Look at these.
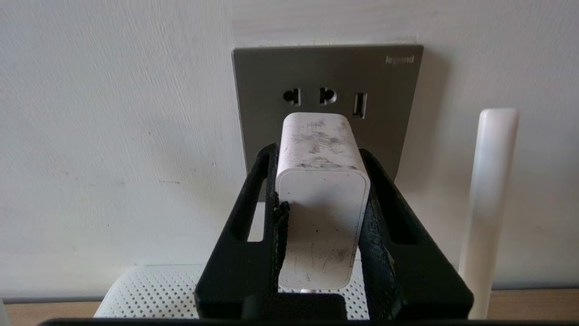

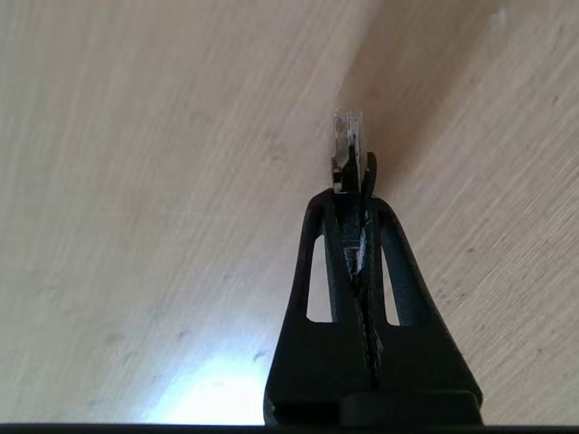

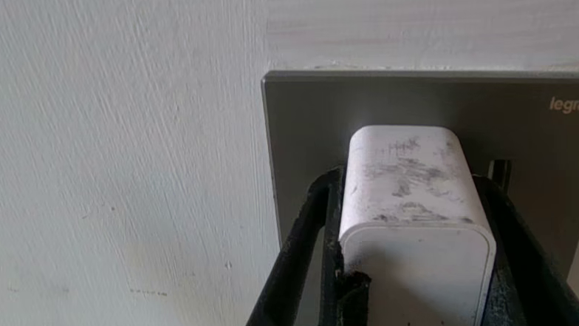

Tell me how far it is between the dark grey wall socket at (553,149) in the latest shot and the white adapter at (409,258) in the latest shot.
Approximately 5.6 cm
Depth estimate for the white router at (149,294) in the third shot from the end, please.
Approximately 19.6 cm
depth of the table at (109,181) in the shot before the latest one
Approximately 13.6 cm
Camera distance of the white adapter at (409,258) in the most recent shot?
Approximately 8.8 cm
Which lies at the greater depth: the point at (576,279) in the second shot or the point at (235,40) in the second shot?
The point at (576,279) in the second shot
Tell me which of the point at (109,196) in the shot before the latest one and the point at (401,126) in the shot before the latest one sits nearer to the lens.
The point at (401,126) in the shot before the latest one
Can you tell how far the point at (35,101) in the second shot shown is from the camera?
Approximately 12.8 cm
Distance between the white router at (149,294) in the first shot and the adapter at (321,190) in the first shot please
Approximately 16.7 cm
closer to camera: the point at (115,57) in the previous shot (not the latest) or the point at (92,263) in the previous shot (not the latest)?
The point at (115,57) in the previous shot (not the latest)
